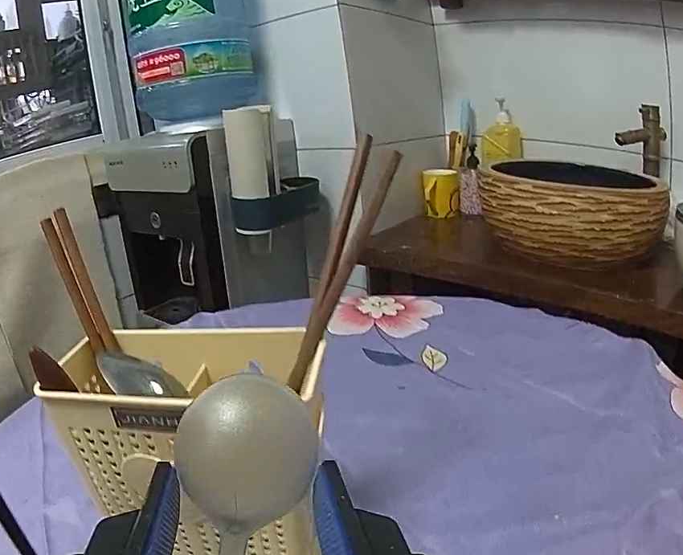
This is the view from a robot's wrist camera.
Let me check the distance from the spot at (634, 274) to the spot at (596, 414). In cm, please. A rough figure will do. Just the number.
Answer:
46
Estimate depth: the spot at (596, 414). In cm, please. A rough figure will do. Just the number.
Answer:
41
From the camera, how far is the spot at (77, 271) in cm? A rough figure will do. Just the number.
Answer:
26
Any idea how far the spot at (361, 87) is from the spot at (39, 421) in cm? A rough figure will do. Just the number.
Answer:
84
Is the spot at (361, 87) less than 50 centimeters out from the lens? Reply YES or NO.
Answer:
NO
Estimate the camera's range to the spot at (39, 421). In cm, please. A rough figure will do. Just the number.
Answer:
43
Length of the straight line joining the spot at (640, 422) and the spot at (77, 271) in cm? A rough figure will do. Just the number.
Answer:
47
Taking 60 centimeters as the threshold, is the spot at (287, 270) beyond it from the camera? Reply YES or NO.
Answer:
YES
